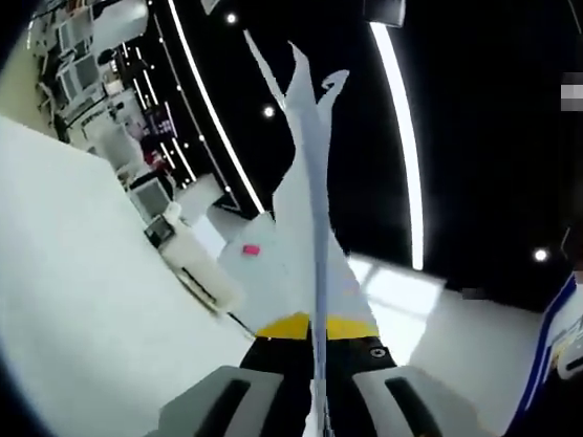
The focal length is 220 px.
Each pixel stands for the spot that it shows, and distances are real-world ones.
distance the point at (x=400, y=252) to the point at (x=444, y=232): 0.94 m
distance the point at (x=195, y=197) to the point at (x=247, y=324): 4.41 m
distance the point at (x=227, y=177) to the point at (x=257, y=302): 4.55 m
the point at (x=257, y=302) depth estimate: 1.47 m
